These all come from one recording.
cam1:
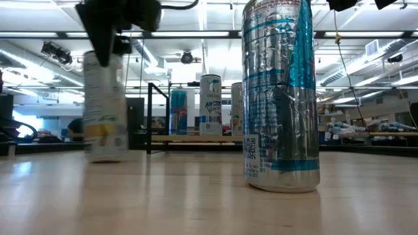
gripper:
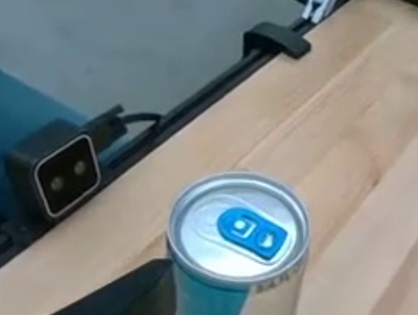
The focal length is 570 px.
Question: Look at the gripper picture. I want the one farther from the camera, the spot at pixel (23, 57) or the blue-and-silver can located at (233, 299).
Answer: The spot at pixel (23, 57).

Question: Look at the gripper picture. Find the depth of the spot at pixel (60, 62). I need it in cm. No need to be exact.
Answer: 190 cm.

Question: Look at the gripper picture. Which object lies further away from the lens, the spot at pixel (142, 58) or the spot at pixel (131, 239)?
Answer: The spot at pixel (142, 58).

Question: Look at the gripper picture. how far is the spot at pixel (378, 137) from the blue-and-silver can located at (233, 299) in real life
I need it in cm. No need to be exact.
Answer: 28 cm.

